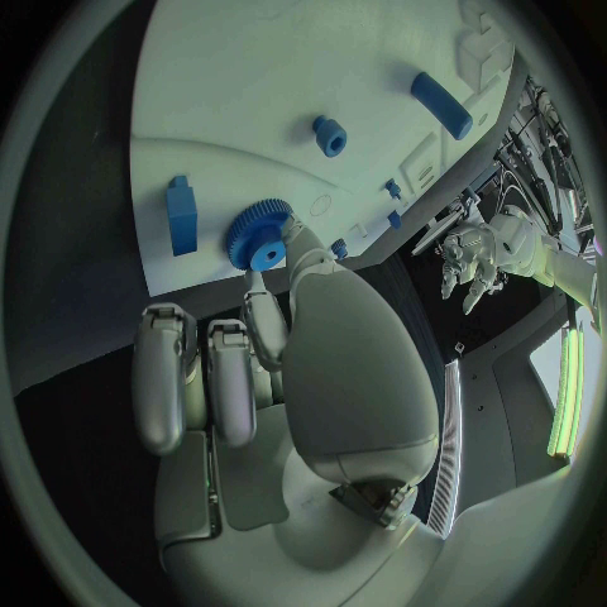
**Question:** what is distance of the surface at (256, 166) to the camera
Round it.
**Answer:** roughly 3 inches

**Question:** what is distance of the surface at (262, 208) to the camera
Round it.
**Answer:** roughly 4 inches

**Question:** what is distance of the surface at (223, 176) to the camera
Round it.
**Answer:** roughly 3 inches

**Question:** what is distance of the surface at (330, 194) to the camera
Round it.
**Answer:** roughly 6 inches

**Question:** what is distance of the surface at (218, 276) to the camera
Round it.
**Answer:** roughly 6 inches

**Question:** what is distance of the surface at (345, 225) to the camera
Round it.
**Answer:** roughly 8 inches

